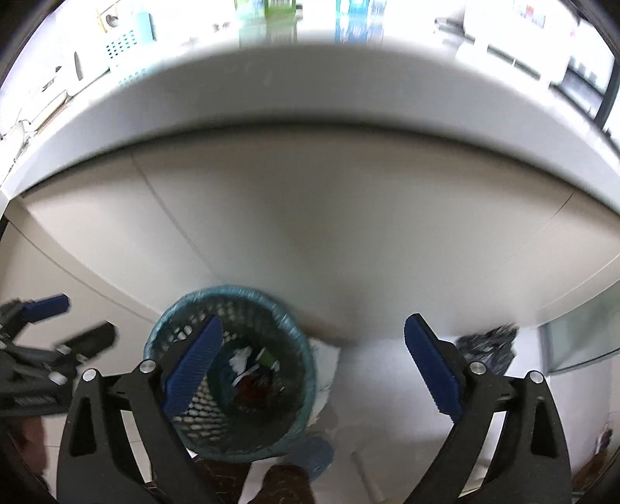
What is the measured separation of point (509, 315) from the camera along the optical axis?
0.47 metres

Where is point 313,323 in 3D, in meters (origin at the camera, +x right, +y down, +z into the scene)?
(-0.006, 0.159, 0.518)

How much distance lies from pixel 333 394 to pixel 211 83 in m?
0.87

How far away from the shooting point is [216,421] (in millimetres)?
341

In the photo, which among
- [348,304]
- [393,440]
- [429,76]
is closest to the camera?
[429,76]

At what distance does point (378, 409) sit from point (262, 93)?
35.58 inches

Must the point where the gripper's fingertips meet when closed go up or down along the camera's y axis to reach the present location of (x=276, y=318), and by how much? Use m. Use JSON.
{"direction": "down", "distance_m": 0.062}

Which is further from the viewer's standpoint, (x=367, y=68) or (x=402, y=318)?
(x=402, y=318)

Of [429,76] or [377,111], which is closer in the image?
[429,76]

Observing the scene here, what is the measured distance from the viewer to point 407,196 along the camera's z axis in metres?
0.15

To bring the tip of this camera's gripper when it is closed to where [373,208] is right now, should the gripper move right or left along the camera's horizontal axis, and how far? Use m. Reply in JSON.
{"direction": "right", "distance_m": 0.042}

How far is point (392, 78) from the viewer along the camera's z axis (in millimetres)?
77

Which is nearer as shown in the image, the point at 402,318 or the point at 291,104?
the point at 291,104

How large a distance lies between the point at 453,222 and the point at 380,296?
0.20 m

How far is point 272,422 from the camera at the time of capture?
1.117 ft

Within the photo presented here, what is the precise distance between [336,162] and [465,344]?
0.83 metres

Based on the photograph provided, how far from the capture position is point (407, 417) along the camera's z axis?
665 millimetres

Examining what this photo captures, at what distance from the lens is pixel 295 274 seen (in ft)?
0.97

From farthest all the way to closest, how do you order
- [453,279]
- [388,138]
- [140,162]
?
[453,279]
[140,162]
[388,138]

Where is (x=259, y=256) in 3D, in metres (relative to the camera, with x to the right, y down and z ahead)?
(-0.063, 0.004, 0.261)

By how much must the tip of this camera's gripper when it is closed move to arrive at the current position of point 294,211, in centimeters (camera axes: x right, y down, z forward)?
(-1.8, -6.9, 5.8)

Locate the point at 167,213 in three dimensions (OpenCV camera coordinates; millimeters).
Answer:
(-148, -39, 202)

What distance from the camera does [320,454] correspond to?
618 millimetres

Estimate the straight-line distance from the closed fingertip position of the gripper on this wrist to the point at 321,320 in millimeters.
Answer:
378

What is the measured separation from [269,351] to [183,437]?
0.919 ft

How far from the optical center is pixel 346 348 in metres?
0.79

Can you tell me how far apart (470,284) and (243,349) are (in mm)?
476
